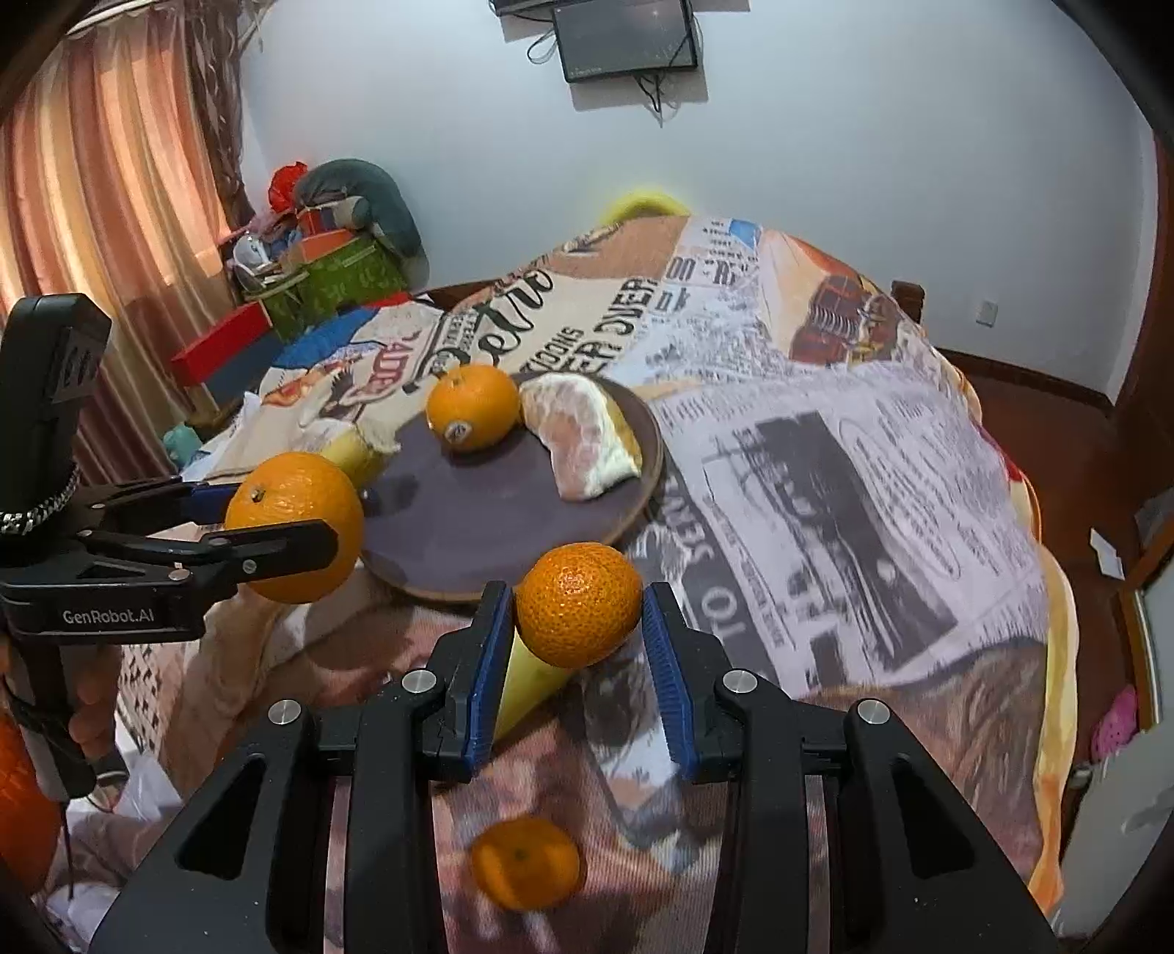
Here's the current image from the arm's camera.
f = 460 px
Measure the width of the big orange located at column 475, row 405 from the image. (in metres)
It measures about 0.060 m.
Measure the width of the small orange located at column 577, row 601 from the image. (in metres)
It measures about 0.030 m.
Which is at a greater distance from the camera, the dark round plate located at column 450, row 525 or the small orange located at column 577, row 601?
The dark round plate is the more distant one.
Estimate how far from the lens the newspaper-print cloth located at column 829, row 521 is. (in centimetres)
I'd estimate 21.6 cm.
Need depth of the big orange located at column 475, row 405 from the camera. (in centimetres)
It's roughly 27.1 cm from the lens.
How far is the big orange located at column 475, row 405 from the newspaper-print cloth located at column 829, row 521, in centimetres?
The distance is about 21.6 cm.
